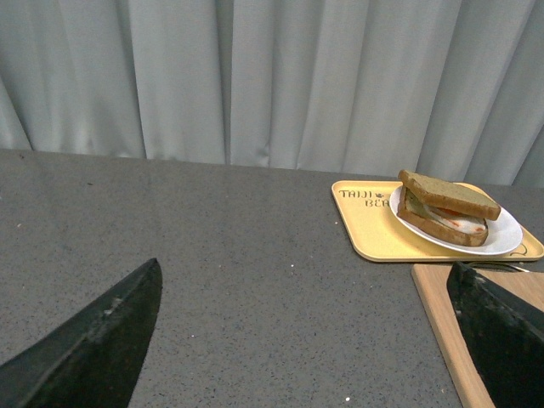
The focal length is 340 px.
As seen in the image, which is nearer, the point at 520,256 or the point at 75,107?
the point at 520,256

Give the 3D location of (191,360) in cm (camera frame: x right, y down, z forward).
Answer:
(-8.2, 15.7, 34.8)

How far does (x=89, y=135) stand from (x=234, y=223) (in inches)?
16.02

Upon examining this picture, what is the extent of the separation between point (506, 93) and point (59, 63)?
2.834ft

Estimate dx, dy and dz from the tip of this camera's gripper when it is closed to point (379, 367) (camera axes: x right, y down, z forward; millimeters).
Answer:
(100, 145, 244)

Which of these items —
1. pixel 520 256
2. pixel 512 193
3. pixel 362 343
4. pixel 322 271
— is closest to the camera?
pixel 362 343

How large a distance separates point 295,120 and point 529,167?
0.523 metres

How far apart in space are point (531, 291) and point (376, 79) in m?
0.421

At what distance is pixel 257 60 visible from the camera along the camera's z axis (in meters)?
0.607

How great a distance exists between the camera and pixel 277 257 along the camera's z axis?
0.492 m

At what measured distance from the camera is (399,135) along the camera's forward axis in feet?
2.240

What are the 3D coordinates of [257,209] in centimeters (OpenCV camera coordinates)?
(-2.4, 0.2, 60.4)

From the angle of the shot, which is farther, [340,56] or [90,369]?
[340,56]

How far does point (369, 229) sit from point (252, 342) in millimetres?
292

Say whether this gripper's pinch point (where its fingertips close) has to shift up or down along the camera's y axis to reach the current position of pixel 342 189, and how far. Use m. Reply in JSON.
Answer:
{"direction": "up", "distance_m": 0.057}

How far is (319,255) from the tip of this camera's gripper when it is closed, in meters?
0.410

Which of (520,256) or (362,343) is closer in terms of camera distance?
(362,343)

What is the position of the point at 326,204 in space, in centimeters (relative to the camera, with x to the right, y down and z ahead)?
(10.3, -0.8, 63.5)

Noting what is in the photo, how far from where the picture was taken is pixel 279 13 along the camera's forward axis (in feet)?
1.888

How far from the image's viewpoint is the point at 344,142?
692mm

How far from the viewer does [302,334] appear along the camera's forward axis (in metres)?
0.379

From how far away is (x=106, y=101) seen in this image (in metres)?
0.675

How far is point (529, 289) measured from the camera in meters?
0.453

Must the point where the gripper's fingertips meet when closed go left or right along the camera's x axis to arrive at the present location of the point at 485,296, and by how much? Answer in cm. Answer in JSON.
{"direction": "right", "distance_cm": 4.2}

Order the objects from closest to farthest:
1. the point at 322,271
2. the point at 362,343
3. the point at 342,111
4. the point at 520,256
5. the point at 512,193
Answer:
the point at 362,343, the point at 322,271, the point at 520,256, the point at 342,111, the point at 512,193

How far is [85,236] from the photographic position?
1.678 feet

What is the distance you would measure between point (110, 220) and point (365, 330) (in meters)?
0.420
